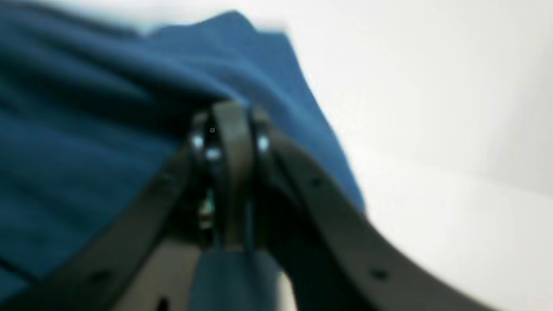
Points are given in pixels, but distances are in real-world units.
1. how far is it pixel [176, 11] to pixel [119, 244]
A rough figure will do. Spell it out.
sixteen centimetres
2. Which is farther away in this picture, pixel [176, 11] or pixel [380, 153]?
pixel [380, 153]
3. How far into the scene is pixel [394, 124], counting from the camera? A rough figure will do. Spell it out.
twenty-five centimetres
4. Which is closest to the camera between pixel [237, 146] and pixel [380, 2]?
pixel [237, 146]
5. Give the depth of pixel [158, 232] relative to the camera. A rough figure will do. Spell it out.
seven centimetres
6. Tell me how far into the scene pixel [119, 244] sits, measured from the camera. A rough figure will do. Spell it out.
six centimetres
